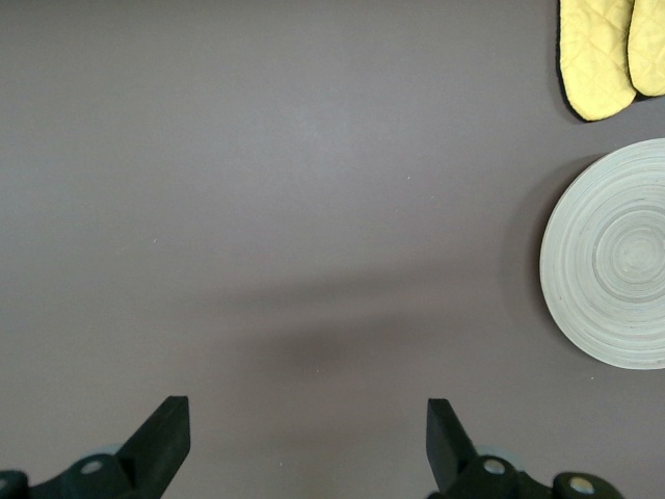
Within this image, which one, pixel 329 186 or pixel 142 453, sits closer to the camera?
pixel 142 453

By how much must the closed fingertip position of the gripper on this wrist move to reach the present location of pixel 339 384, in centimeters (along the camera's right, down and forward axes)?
(1.5, 11.7, 39.2)

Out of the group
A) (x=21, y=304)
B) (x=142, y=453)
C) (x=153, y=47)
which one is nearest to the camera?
(x=142, y=453)

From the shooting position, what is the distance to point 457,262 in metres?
0.537

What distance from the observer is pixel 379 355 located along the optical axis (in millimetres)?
551

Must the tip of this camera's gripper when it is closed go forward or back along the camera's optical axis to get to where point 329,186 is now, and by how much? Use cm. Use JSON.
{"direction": "forward", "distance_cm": 35.6}

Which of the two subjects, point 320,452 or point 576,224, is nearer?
point 576,224

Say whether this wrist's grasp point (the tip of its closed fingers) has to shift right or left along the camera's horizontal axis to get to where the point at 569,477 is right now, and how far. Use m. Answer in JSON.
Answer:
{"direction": "right", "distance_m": 0.069}

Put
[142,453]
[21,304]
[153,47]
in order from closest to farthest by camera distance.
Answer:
1. [142,453]
2. [153,47]
3. [21,304]

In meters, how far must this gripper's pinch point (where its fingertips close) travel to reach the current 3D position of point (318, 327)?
0.382

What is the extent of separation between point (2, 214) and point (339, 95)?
46.2 cm

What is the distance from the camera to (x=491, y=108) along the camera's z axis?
0.511m

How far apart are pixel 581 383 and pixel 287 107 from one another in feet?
1.811

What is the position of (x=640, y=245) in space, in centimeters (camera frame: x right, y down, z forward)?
(40.3, -1.1, 52.8)

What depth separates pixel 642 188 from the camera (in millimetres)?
513

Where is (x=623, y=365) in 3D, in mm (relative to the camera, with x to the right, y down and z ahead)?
(387, 149, 535)

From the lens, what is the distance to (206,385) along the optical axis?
0.554m

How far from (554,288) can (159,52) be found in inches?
23.03

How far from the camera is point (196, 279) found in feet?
1.750

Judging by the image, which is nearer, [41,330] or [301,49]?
[301,49]

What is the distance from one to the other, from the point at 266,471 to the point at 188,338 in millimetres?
223

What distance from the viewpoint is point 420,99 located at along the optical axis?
50.8 cm

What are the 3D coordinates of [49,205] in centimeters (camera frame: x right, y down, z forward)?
(-37.2, -6.3, 51.8)

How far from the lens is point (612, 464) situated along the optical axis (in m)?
0.581

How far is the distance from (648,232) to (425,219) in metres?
0.295

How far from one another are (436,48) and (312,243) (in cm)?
29.1

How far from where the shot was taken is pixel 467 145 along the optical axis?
0.517 meters
